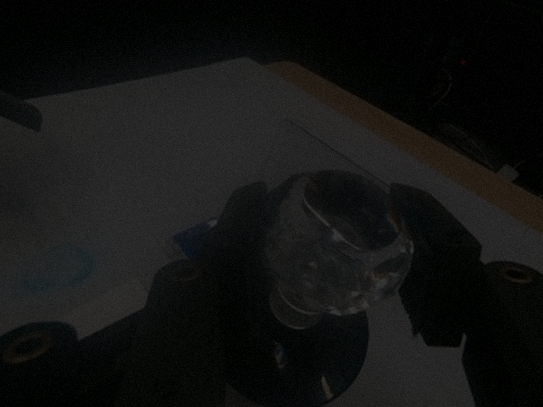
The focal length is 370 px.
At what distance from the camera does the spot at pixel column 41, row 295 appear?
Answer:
28.4 centimetres
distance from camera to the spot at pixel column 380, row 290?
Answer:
8.3 centimetres
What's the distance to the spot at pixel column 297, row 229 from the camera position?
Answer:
8.8 centimetres
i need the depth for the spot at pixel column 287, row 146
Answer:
31.9 centimetres
